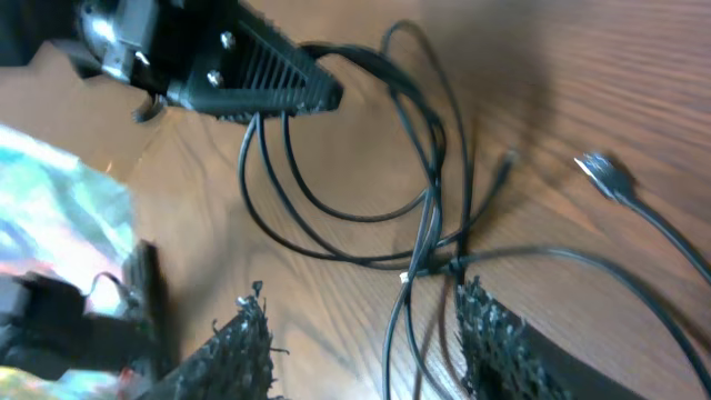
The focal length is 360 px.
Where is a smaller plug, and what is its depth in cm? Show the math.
Location: (611, 178)
Opposite edges: (586, 153), (631, 198)
Span in the image = √((631 - 586)² + (198 - 153)²) = 64 px
Physical span ≈ 3.9 cm
Depth = focal length · physical span / span in the image = 360 · 3.9 / 64 = 21.9 cm
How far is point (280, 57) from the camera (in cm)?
18.5
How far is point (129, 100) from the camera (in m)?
0.804
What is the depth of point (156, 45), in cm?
17.6
